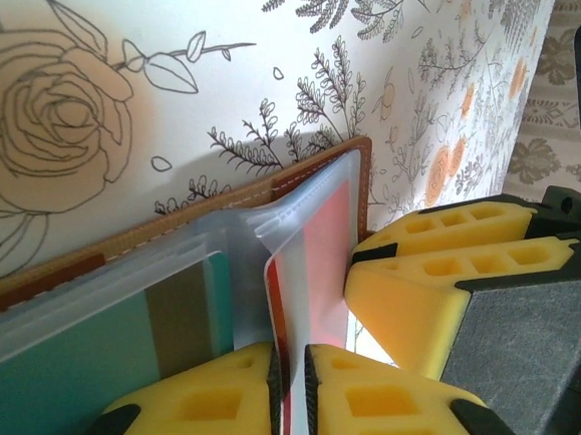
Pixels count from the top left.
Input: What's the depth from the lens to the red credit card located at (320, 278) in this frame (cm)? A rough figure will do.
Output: ~11 cm
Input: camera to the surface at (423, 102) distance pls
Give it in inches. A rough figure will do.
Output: ~7 in
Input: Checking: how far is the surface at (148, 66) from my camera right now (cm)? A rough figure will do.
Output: ~7 cm
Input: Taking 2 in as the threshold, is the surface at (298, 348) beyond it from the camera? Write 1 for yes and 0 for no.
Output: 1
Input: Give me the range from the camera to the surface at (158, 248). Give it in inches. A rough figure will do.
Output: ~3 in
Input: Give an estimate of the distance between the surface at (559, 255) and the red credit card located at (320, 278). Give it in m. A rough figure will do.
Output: ~0.06 m
